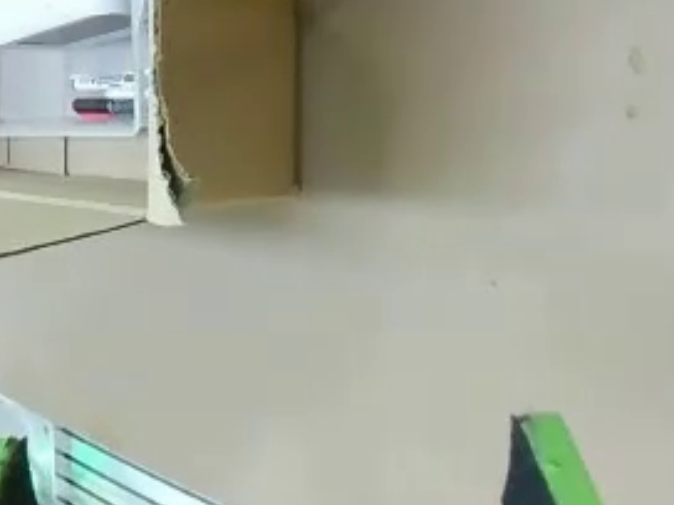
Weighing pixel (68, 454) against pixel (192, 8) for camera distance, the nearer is pixel (192, 8).
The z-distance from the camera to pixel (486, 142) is 16.3 in.
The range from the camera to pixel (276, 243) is 20.0 in.
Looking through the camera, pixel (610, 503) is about 15.6 in away.
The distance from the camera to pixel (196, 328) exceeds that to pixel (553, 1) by 7.0 in.
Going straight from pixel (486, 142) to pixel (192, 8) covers 6.0 in.
